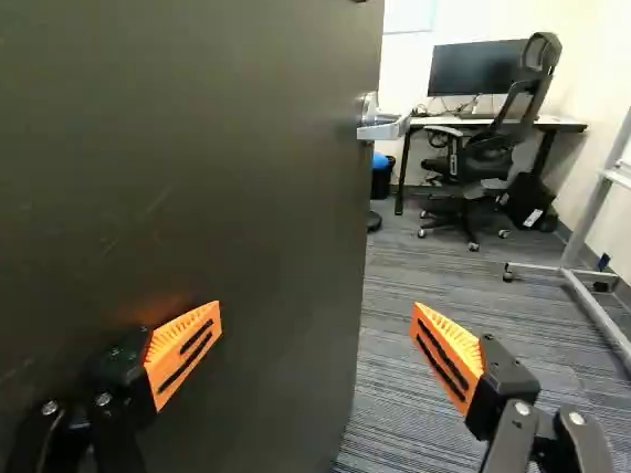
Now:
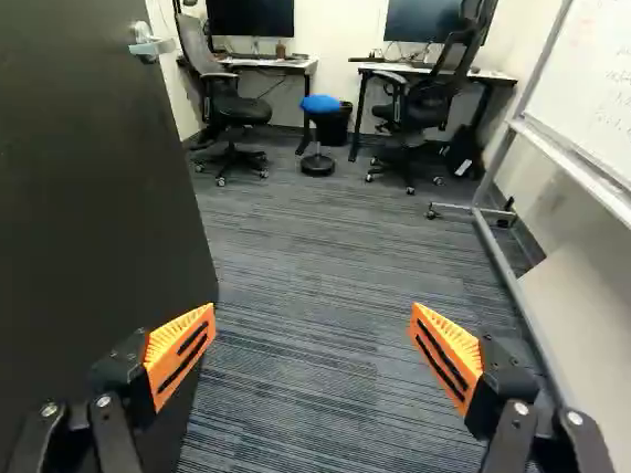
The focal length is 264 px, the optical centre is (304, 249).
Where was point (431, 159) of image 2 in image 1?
[488, 209]
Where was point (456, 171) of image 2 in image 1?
[524, 223]
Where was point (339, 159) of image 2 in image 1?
[384, 213]
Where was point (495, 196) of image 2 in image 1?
[583, 253]
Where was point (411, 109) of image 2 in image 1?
[469, 161]
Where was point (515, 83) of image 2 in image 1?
[585, 127]
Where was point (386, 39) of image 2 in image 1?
[430, 94]
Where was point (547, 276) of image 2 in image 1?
out of view
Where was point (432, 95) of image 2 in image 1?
[494, 146]
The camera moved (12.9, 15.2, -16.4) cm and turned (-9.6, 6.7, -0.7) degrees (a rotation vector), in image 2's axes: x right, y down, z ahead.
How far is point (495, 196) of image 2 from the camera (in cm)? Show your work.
Match in image 1: (583, 253)
Lens distortion: too large to triangulate
Depth: about 207.2 cm
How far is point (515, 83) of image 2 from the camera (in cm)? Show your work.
Match in image 1: (585, 127)
Lens distortion: too large to triangulate
Depth: about 202.9 cm
